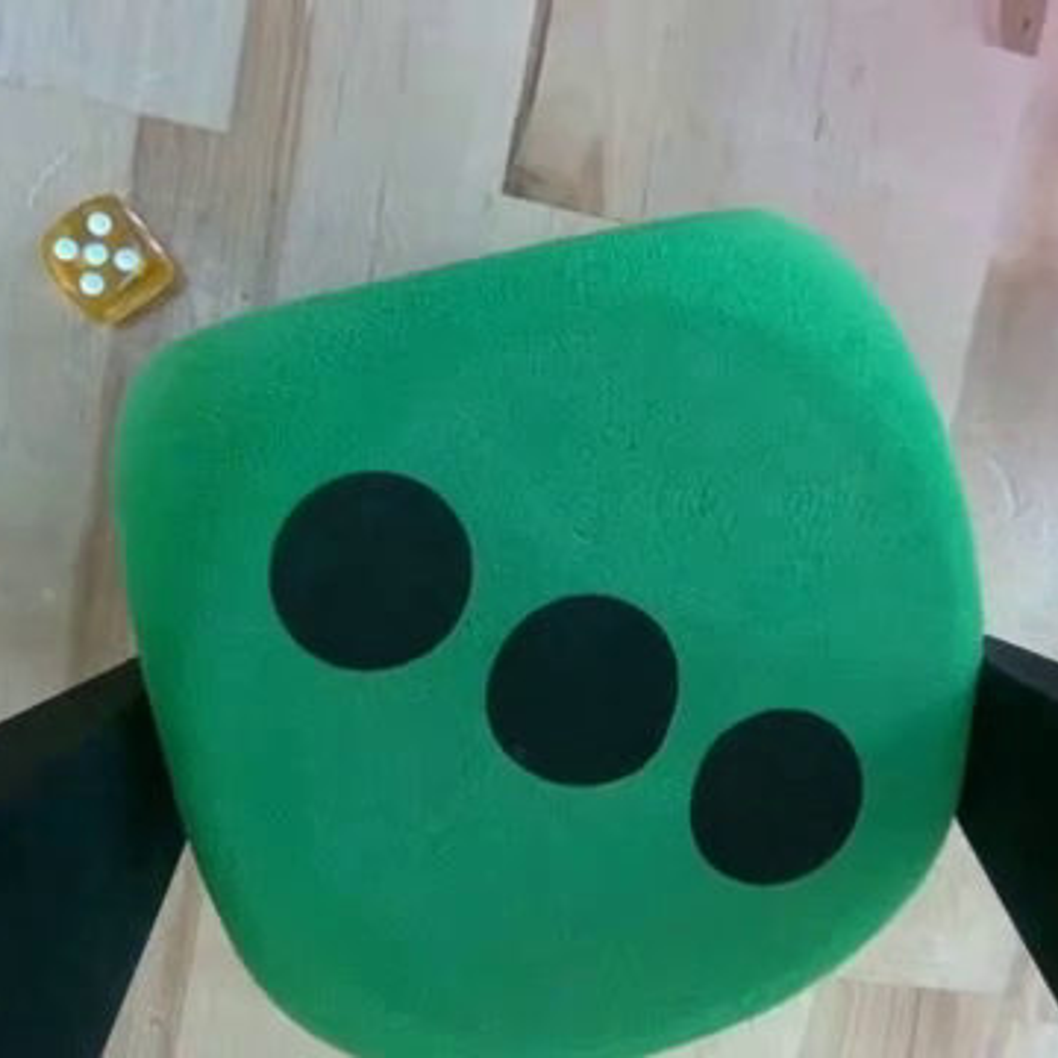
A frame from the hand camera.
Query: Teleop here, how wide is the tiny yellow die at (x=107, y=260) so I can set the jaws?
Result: 0.6 in
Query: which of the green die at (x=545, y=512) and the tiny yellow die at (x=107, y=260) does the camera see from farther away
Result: the tiny yellow die
